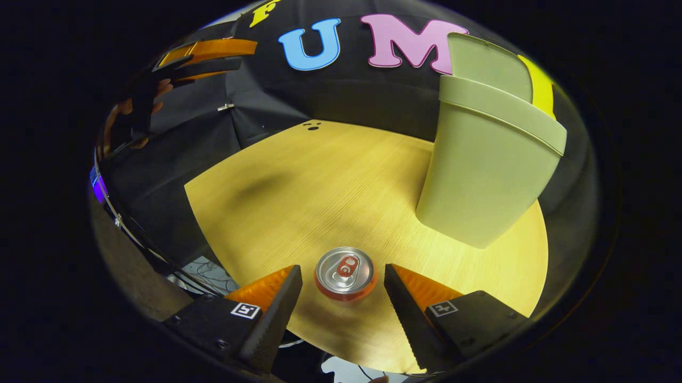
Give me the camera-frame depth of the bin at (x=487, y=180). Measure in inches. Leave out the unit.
4.8
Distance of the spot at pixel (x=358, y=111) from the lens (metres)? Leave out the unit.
0.507
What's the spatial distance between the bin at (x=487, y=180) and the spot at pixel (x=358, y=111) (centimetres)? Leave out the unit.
49.9
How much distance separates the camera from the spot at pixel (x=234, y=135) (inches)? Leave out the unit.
24.9
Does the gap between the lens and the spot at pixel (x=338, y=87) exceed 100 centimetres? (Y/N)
N
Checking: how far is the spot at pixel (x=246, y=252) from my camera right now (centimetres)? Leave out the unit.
20.4
